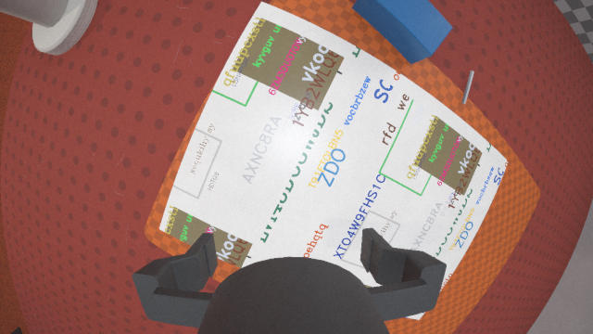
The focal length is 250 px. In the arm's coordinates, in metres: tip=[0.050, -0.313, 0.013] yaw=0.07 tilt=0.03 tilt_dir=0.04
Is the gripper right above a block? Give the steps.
Block: at (407, 25)
Spot straight below the gripper: (285, 219)
Error right in the image ≈ 0.090 m
Error up in the image ≈ 0.149 m
Image right, in the arm's axes = (cos(yaw), sin(yaw)) = (cos(0.07), sin(0.07)) = (0.998, 0.070)
Image up, in the arm's axes = (-sin(yaw), cos(yaw)) = (-0.070, 0.998)
Move = error right * image right + error up * image up = 0.090 * (0.998, 0.070) + 0.149 * (-0.070, 0.998) = (0.079, 0.155) m
Goal = tip + move = (0.050, -0.313) + (0.079, 0.155) = (0.129, -0.158) m
Distance to move = sqrt(0.079^2 + 0.155^2) = 0.174 m
Lined up (within 0.02 m)? 0.174 >= 0.02, so no
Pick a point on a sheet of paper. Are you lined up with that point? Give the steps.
Sheet of paper: at (327, 157)
Spot straight below the gripper: (285, 219)
Error right in the image ≈ 0.033 m
Error up in the image ≈ 0.049 m
Image right, in the arm's axes = (cos(yaw), sin(yaw)) = (cos(0.07), sin(0.07)) = (0.998, 0.070)
Image up, in the arm's axes = (-sin(yaw), cos(yaw)) = (-0.070, 0.998)
Move = error right * image right + error up * image up = 0.033 * (0.998, 0.070) + 0.049 * (-0.070, 0.998) = (0.030, 0.051) m
Goal = tip + move = (0.050, -0.313) + (0.030, 0.051) = (0.080, -0.262) m
Distance to move = sqrt(0.030^2 + 0.051^2) = 0.059 m
Lined up (within 0.02 m)? 0.059 >= 0.02, so no
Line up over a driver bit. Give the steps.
Driver bit: at (467, 87)
Spot straight below the gripper: (285, 219)
Error right in the image ≈ 0.173 m
Error up in the image ≈ 0.113 m
Image right, in the arm's axes = (cos(yaw), sin(yaw)) = (cos(0.07), sin(0.07)) = (0.998, 0.070)
Image up, in the arm's axes = (-sin(yaw), cos(yaw)) = (-0.070, 0.998)
Move = error right * image right + error up * image up = 0.173 * (0.998, 0.070) + 0.113 * (-0.070, 0.998) = (0.165, 0.125) m
Goal = tip + move = (0.050, -0.313) + (0.165, 0.125) = (0.215, -0.188) m
Distance to move = sqrt(0.165^2 + 0.125^2) = 0.207 m
Lined up before moving (within 0.02 m)? 0.207 >= 0.02, so no
